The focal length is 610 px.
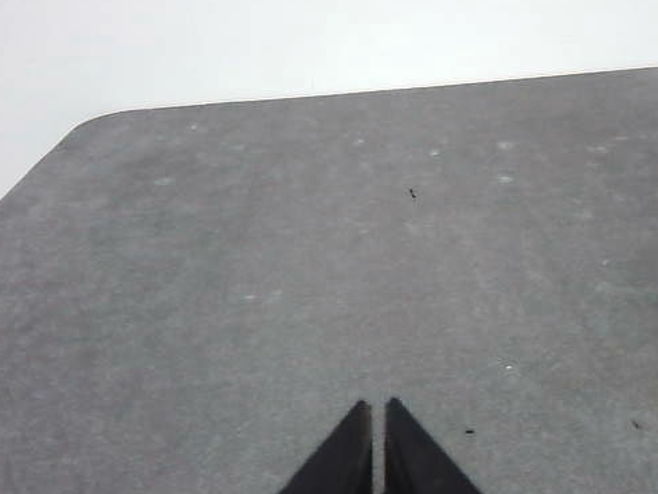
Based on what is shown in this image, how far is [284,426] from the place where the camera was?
280 millimetres

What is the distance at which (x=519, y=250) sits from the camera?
1.272 feet

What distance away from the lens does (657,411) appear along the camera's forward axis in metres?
0.261

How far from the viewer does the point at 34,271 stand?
427 millimetres

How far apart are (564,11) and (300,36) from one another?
290mm

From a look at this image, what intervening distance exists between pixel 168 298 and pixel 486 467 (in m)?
0.220

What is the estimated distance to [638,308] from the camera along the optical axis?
1.063ft

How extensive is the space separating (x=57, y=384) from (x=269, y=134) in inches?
14.13

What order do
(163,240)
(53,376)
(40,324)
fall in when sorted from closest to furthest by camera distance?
1. (53,376)
2. (40,324)
3. (163,240)

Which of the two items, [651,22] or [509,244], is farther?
[651,22]

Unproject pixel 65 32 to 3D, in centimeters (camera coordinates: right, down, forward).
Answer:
(-27.7, -22.6, 68.4)

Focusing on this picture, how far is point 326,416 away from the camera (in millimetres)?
282

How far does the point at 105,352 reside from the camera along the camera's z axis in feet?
1.122

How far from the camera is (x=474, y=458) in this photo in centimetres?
25.1

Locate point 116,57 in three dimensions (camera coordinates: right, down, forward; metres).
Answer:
(-0.229, -0.205, 0.695)

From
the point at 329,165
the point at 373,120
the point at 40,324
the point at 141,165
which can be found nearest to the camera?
the point at 40,324

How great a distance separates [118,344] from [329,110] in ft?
1.314

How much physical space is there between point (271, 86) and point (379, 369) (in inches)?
18.78

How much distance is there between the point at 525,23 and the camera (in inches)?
26.38

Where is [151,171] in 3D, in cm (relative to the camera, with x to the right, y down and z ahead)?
(-15.9, -6.8, 56.7)

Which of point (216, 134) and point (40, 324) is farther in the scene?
point (216, 134)

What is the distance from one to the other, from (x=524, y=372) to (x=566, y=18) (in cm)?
51.7

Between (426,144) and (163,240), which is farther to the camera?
(426,144)
